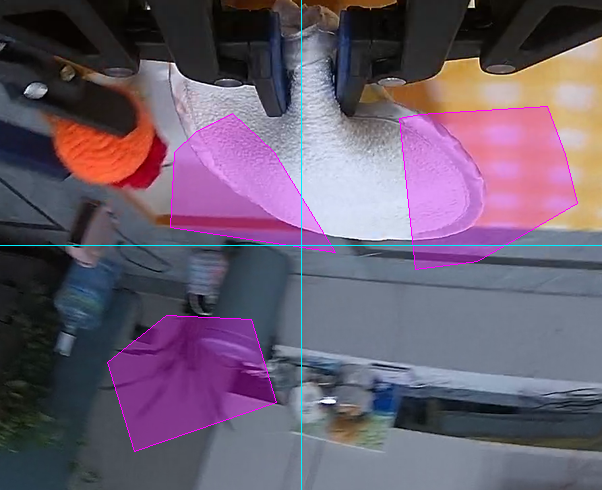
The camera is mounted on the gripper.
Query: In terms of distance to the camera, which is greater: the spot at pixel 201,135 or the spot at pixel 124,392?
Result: the spot at pixel 124,392
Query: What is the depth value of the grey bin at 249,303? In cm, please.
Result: 175 cm
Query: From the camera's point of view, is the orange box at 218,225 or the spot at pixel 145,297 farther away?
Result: the spot at pixel 145,297
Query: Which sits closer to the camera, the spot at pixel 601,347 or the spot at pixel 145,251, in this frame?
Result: the spot at pixel 601,347
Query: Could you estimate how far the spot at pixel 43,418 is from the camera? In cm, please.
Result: 229 cm
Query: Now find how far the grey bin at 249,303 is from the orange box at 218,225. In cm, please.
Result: 129 cm
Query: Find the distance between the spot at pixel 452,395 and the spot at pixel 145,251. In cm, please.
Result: 147 cm
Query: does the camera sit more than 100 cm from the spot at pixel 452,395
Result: yes
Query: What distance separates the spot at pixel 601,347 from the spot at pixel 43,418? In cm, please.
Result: 255 cm
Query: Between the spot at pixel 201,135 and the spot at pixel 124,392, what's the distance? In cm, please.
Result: 243 cm
